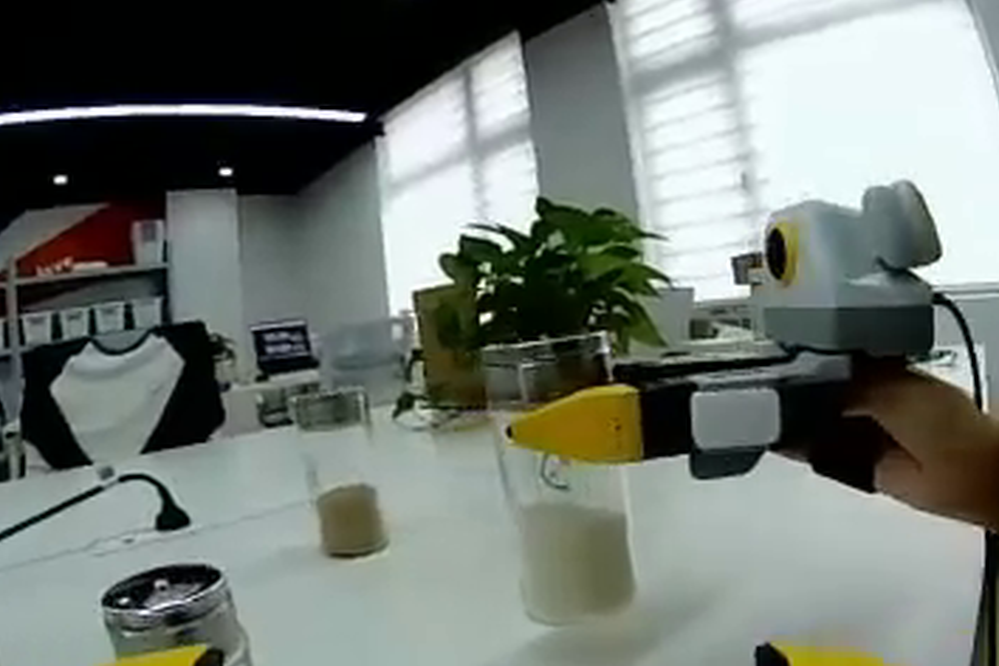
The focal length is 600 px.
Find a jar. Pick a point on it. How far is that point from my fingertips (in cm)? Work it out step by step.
Where the fingertips would meet: pixel (484, 622), depth ≈ 12.4 cm
Jar: pixel (568, 509), depth ≈ 23.4 cm
Ahead = object depth - fingertip depth = 23.4 - 12.4 = 11.0 cm
Right of the fingertips ≈ 3.2 cm
Down from the fingertips ≈ -0.4 cm
Total distance = √(ahead² + right² + down²) = √(11.0² + 3.2² + (-0.4)²) = 11.5 cm
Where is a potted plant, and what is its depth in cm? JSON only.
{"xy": [537, 300], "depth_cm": 95.2}
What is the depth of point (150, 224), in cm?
438.9
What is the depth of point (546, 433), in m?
0.214
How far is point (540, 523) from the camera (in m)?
0.240
